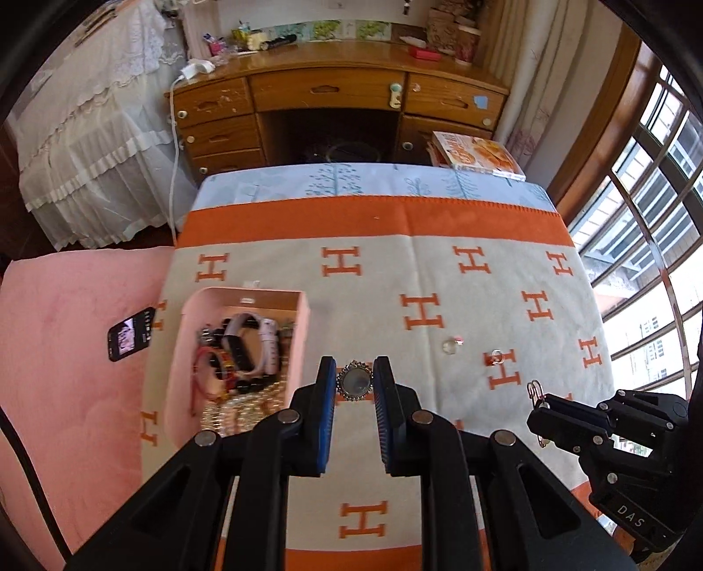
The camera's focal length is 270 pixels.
> Can you tell how far point [444, 89] is from the camera in centimeters?
62 centimetres
> Can you tell how far point [438, 262] is from the camera in centimeters?
33 centimetres
> Can you tell how far point [374, 484] is from the camera in centimeters?
22 centimetres
> Can you tell how far point [156, 158] is from the camera in centimeters?
77 centimetres
> Can you tell how far point [400, 430] is from the camera in centimeters?
8 centimetres
